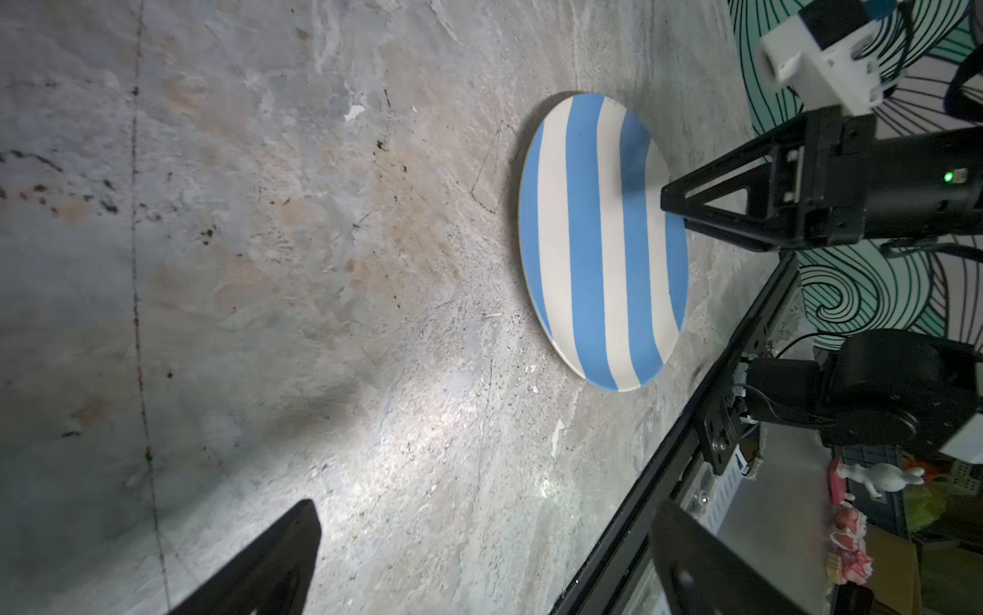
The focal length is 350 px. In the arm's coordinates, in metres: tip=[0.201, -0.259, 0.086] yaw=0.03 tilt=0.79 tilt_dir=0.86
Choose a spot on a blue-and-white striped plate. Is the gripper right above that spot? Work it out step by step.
Blue-and-white striped plate: pixel (605, 259)
Spot straight below the gripper: (384, 447)
Offset right in the picture ≈ 0.163 m
Offset up in the picture ≈ 0.103 m
Picture right, in the arm's axes = (cos(yaw), sin(yaw)) = (cos(0.03), sin(0.03)) = (1.000, 0.030)
Picture up, in the arm's axes = (-sin(yaw), cos(yaw)) = (-0.030, 1.000)
Move = offset right · picture right + offset up · picture up = 0.163 · (1.000, 0.030) + 0.103 · (-0.030, 1.000) = (0.160, 0.108) m
Target = tip + move = (0.201, -0.259) + (0.160, 0.108) = (0.361, -0.151) m
Length of the move = √(0.160² + 0.108²) = 0.193 m
Lined up (within 0.02 m)? 0.193 ≥ 0.02, so no
